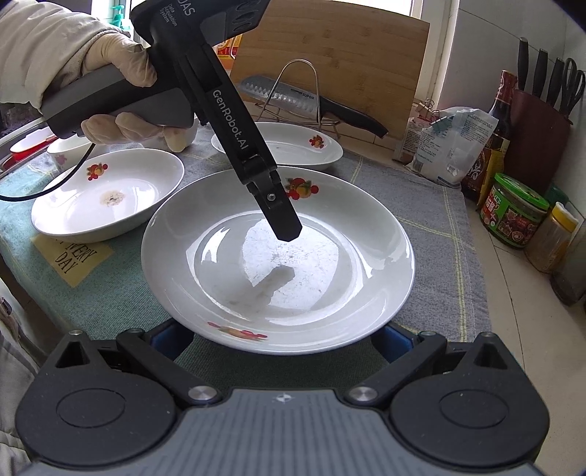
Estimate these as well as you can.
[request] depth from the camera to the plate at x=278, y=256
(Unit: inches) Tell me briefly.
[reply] Estimated at 6.9 inches.
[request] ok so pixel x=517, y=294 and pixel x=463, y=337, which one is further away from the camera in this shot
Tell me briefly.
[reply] The farther one is pixel x=517, y=294.
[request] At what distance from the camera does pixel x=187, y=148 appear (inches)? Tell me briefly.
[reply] The depth is 15.2 inches.
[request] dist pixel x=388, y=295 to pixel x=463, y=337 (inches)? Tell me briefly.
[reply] 4.5 inches or so.
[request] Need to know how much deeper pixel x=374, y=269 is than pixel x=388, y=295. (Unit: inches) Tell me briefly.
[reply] Around 1.2 inches, I think.
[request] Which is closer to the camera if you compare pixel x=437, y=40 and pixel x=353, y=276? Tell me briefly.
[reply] That's pixel x=353, y=276.
